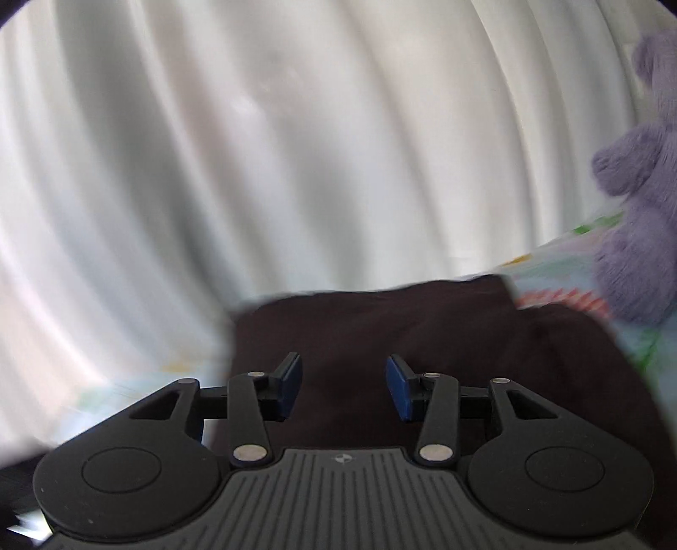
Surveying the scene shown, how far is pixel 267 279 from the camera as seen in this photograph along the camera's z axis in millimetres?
514

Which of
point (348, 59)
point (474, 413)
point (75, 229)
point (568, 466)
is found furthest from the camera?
point (75, 229)

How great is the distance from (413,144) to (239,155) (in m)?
0.248

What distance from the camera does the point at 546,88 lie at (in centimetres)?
34.1

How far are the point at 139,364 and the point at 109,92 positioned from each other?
1.836ft

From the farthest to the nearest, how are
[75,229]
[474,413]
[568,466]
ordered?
[75,229], [474,413], [568,466]

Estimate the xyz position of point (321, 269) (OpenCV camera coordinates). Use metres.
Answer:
(-0.004, -0.029, 0.502)

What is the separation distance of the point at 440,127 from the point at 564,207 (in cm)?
28.7

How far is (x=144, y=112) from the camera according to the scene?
14.88 inches

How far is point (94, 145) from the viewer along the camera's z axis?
15.32 inches

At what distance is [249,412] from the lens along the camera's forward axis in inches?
2.84

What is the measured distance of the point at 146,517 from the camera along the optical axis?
0.115 ft

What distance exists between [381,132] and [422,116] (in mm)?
66

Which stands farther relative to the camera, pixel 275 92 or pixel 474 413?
pixel 275 92

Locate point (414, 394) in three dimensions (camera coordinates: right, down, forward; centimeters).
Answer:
(2.9, 3.4, 9.4)

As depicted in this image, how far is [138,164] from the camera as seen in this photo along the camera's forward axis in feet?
1.371

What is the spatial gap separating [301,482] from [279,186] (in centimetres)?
43.3

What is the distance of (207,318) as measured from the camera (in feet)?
1.847

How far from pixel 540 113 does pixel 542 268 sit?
27.7 cm

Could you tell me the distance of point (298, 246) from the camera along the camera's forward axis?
19.05 inches

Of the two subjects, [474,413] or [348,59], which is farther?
[348,59]

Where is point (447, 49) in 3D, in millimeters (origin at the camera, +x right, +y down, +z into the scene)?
(175, -337, 329)
